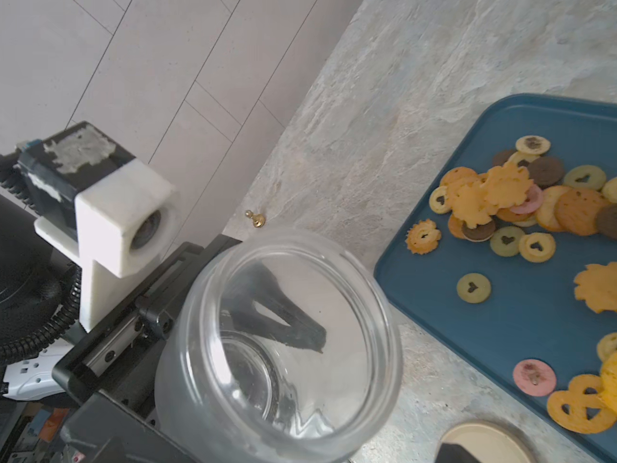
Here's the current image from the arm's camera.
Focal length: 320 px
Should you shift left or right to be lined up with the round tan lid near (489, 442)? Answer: right
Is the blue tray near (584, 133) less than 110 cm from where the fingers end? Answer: yes
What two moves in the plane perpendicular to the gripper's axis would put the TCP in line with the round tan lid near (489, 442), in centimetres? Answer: 19.7 cm to the right; 18.0 cm down
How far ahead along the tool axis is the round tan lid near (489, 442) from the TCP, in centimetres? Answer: approx. 14.4 cm
